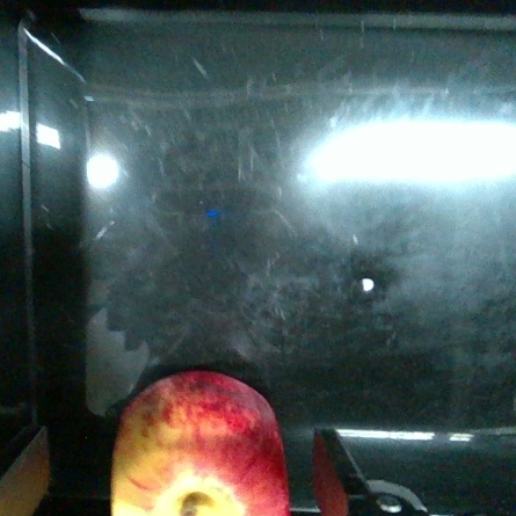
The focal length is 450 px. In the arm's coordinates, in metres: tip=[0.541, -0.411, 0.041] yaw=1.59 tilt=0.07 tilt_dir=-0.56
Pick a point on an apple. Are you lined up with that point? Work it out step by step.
Apple: at (198, 486)
Spot straight below the gripper: (180, 453)
Error right in the image ≈ 0.008 m
Error up in the image ≈ 0.002 m
Image right, in the arm's axes = (cos(yaw), sin(yaw)) = (cos(1.59), sin(1.59)) = (-0.019, 1.000)
Image up, in the arm's axes = (-sin(yaw), cos(yaw)) = (-1.000, -0.019)
Move = error right · image right + error up · image up = 0.008 · (-0.019, 1.000) + 0.002 · (-1.000, -0.019) = (-0.002, 0.008) m
Target = tip + move = (0.541, -0.411) + (-0.002, 0.008) = (0.539, -0.403) m
Distance to move = √((-0.002)² + 0.008²) = 0.008 m
Lined up (within 0.02 m)? 0.008 < 0.02, so yes
